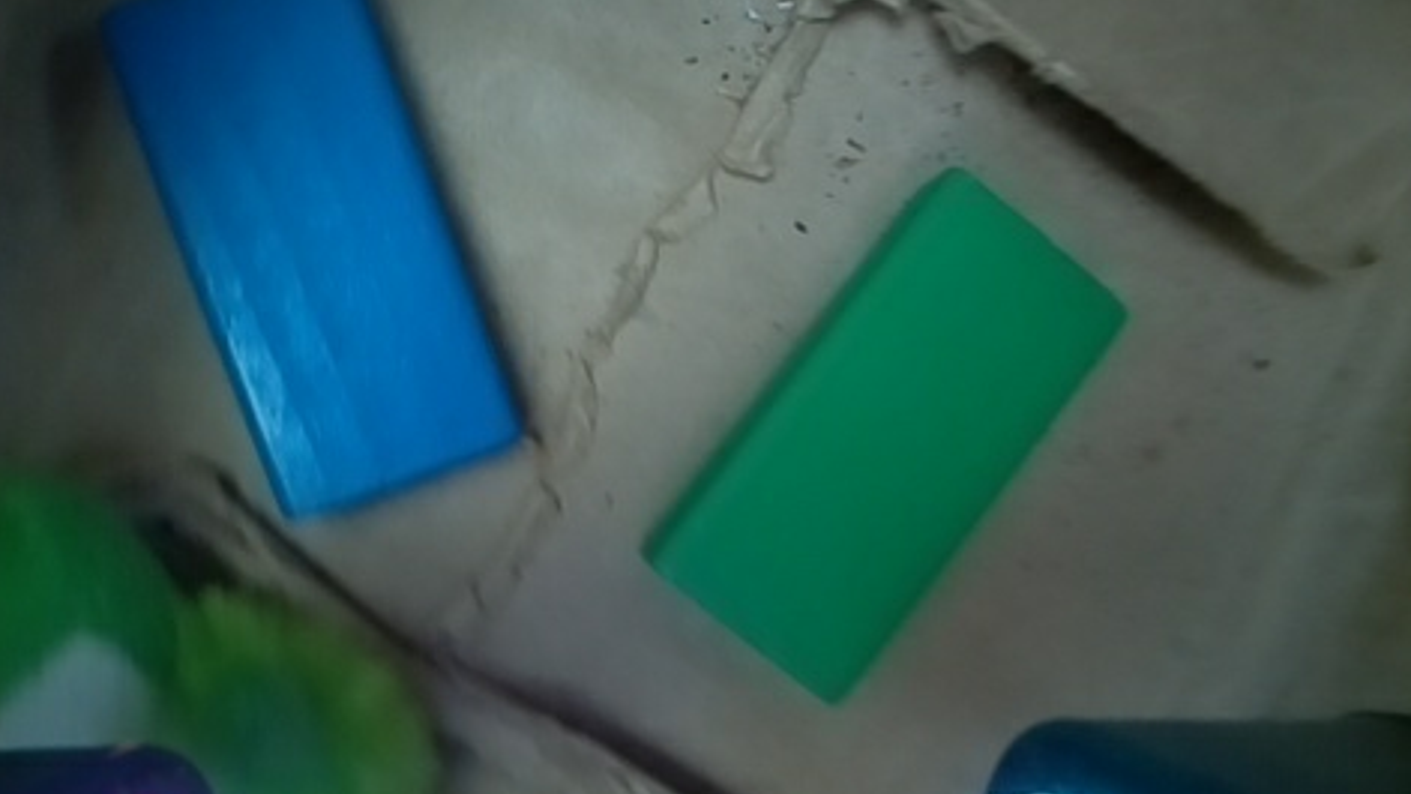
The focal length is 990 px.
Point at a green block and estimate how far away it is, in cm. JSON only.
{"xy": [825, 516], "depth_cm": 11.8}
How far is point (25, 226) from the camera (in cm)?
12.3
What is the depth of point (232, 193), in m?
0.112
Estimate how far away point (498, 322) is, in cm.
13.1
